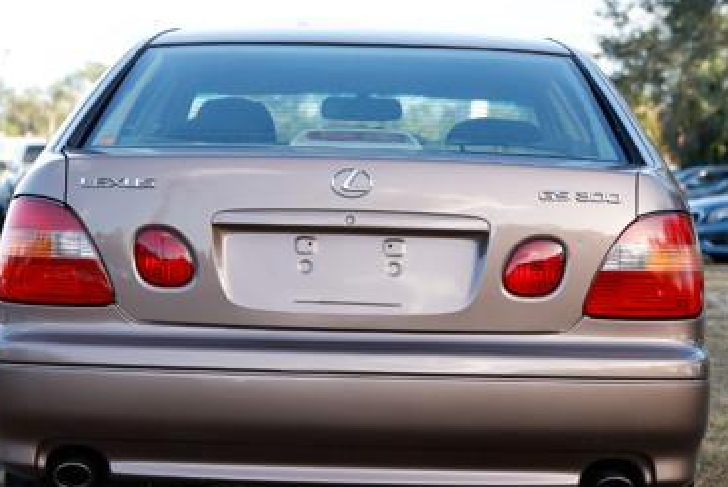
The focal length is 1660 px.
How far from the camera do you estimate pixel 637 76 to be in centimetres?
4163

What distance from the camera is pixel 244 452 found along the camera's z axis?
12.9ft

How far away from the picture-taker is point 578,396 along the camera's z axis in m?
3.90

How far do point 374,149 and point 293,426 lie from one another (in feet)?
2.46

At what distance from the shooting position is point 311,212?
3918mm

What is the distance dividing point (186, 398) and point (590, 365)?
0.95 metres

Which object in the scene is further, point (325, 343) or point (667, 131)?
point (667, 131)

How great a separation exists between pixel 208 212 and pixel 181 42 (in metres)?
1.13

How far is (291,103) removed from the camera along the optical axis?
465cm

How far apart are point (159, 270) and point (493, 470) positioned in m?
0.93

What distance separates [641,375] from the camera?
12.9 ft

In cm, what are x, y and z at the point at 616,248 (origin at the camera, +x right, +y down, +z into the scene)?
(61, 1, 402)

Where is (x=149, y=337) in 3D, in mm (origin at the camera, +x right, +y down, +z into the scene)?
(-507, 222, 3932)

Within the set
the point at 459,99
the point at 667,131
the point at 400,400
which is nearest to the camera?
the point at 400,400

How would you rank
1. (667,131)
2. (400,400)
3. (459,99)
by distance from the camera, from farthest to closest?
(667,131) → (459,99) → (400,400)

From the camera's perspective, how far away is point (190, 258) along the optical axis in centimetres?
395

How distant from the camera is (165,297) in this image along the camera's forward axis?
3.95m

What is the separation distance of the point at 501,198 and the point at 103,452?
114 cm

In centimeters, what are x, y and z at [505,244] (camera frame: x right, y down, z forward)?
(34, 0, 396)

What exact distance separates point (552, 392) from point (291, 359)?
61cm

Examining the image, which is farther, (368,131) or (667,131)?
(667,131)

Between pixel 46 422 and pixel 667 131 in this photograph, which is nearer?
pixel 46 422

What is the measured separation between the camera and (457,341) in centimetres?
391
